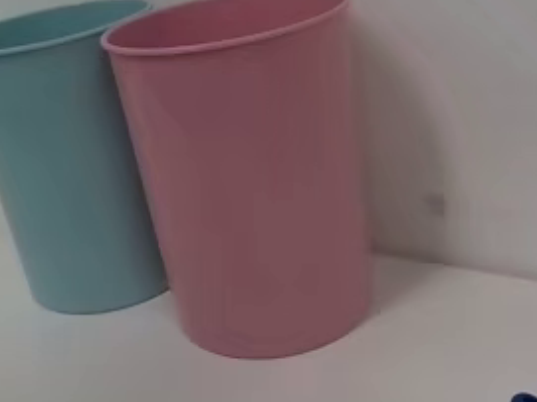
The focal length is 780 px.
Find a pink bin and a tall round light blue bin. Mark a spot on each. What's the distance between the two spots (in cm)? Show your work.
Pink bin: pixel (246, 145), depth ≈ 46.4 cm
Tall round light blue bin: pixel (52, 127), depth ≈ 55.6 cm
Gap across the image ≈ 13.6 cm
Depth gap = 55.6 - 46.4 = 9.2 cm
Total distance = √(gap across the image² + depth gap²) = √(13.6² + 9.2²) = 16.4 cm
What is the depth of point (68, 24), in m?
0.68
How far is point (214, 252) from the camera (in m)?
0.50
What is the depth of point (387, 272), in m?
0.60
